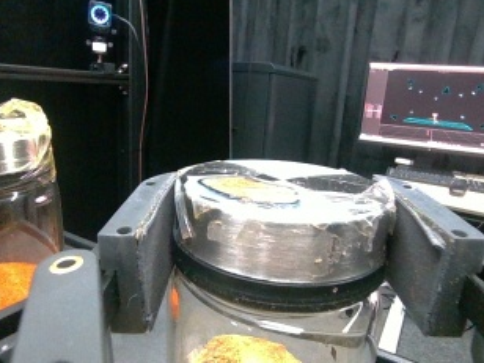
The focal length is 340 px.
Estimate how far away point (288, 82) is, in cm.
178.1
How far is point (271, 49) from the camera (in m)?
2.315
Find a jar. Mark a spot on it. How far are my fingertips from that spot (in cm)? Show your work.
Where the fingertips would meet: at (271, 194), depth ≈ 11.2 cm
Jar: at (280, 233), depth ≈ 7.1 cm
Forward = object depth - fingertip depth = 7.1 - 11.2 = -4.1 cm
Right of the fingertips ≈ -0.1 cm
Down from the fingertips ≈ 0.6 cm
Total distance = √(forward² + right² + down²) = √((-4.1)² + (-0.1)² + 0.6²) = 4.1 cm
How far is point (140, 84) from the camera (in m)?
1.185
